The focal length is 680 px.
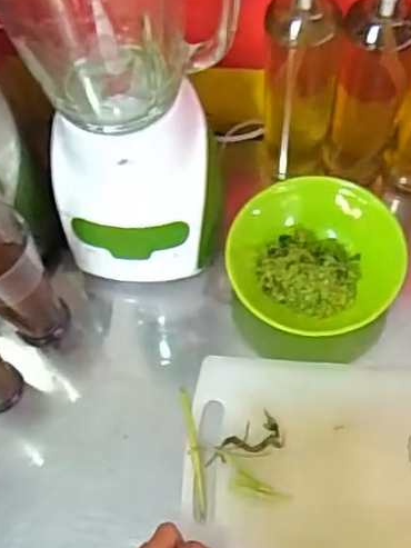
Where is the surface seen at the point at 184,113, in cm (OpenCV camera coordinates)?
(-1.8, -14.2, 62.2)

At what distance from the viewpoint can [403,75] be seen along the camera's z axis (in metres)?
0.624

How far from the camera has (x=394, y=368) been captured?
2.164ft

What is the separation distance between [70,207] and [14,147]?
7.4cm

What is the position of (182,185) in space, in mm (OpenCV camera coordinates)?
(-21, -82, 645)

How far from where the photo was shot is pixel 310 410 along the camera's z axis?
0.647 metres

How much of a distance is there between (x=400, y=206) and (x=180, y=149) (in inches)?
11.85

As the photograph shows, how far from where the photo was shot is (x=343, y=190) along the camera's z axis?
66.0cm

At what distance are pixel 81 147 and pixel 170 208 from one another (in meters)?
0.097

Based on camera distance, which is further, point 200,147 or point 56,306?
point 56,306

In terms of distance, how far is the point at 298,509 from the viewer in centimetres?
62.2

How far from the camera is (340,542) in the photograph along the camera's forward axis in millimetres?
612

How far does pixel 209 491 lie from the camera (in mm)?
625

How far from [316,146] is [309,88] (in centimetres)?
9.6

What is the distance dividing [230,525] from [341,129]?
0.395m

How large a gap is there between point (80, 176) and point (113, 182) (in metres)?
0.032

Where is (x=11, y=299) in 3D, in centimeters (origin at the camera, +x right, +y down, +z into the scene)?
(-17.0, 2.3, 60.7)

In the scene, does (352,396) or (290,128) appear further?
(290,128)

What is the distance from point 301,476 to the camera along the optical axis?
0.629 m

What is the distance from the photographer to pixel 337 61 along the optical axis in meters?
0.609
